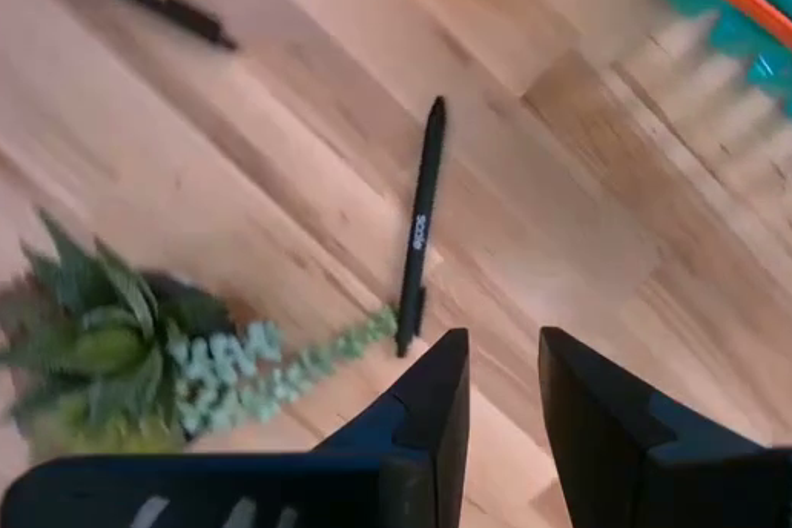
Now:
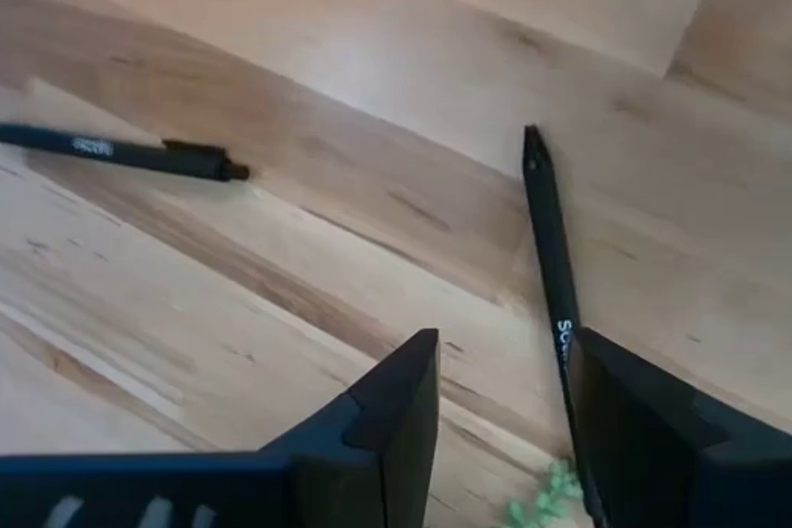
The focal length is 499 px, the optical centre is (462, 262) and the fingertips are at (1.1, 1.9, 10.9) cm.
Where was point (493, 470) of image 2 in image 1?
[341, 306]
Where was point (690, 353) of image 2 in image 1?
[485, 260]
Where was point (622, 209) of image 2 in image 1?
[474, 165]
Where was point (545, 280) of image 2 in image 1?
[417, 192]
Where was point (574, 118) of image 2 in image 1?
[463, 102]
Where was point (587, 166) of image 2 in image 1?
[464, 134]
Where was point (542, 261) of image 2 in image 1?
[420, 181]
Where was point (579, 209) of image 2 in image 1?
[451, 157]
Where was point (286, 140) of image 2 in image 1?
[274, 37]
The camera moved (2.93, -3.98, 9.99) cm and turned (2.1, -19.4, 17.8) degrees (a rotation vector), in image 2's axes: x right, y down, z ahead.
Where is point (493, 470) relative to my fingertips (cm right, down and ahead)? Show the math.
In image 1: (341, 306)
Lens distortion: small
Without the rotation = (341, 306) rotated by (-2.1, 19.4, -17.8) degrees = (531, 332)
Shift in y = 332 - 470 = -138 px
Pixels from centre = 332 - 262 = 70 px
Depth = (focal length * move down - pixels from centre * move ahead) / shift = (499 * (-3.98) - 70 * 9.99) / (-138) = (-1986.02 - 699.3) / (-138) = -2685.32 / (-138) = 19.5 cm
Right of the camera = (x - centre x) * depth / focal length = (493 - 462) * 19.5 / 499 = 1.2 cm
Down from the camera = (y - centre y) * depth / focal length = (470 - 262) * 19.5 / 499 = 8.1 cm
From the fingertips = (right, down, depth) - fingertips = (1.2, 8.1, 19.5) - (1.1, 1.9, 10.9) = (0.1, 6.2, 8.6) cm
Between the fingers? no
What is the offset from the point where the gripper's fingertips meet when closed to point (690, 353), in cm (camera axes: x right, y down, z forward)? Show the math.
In image 1: (485, 260)
Lens distortion: small
Without the rotation = (485, 260) rotated by (-2.1, 19.4, -17.8) degrees = (662, 244)
Shift in y = 244 - 353 = -109 px
Pixels from centre = 244 - 262 = -18 px
Depth = (focal length * move down - pixels from centre * move ahead) / shift = (499 * (-3.98) - (-18) * 9.99) / (-109) = (-1986.02 - (-179.82)) / (-109) = -1806.2 / (-109) = 16.6 cm
Right of the camera = (x - centre x) * depth / focal length = (690 - 462) * 16.6 / 499 = 7.6 cm
Down from the camera = (y - centre y) * depth / focal length = (353 - 262) * 16.6 / 499 = 3.0 cm
From the fingertips = (right, down, depth) - fingertips = (7.6, 3.0, 16.6) - (1.1, 1.9, 10.9) = (6.5, 1.1, 5.7) cm
Between the fingers? no
